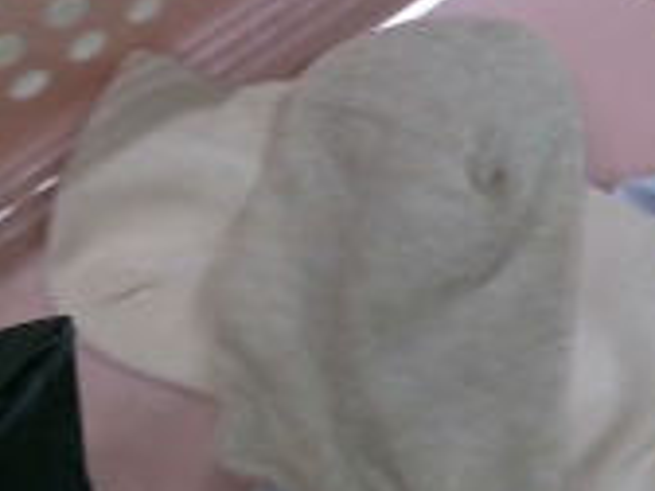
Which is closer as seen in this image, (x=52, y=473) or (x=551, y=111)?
(x=52, y=473)

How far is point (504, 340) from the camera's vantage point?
0.575ft

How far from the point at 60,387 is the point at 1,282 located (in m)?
0.121

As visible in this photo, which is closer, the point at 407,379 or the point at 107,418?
the point at 407,379

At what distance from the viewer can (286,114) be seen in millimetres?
197

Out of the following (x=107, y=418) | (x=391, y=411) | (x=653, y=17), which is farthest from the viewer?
(x=653, y=17)

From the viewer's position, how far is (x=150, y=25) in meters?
0.197

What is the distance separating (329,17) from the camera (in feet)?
0.700

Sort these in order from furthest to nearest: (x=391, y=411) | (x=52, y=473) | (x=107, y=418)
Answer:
(x=107, y=418), (x=391, y=411), (x=52, y=473)

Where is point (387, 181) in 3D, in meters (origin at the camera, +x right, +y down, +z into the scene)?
(0.013, -0.013, 0.180)

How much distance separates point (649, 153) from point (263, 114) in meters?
0.095

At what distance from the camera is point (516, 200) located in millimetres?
176

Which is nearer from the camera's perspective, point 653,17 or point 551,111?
point 551,111

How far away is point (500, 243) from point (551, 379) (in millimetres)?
30

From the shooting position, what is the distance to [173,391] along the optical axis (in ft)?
0.643

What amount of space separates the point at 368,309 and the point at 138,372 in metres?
0.058

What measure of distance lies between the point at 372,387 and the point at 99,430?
0.066 meters

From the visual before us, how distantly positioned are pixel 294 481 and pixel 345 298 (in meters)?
0.040

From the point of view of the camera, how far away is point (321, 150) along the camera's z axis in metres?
0.190

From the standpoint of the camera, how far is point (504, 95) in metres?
0.180

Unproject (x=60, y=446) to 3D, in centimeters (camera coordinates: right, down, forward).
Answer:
(-2.9, 2.2, 9.0)

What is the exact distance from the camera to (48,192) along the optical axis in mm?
205

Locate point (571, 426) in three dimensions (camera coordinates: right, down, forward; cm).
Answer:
(5.1, 3.8, 17.4)
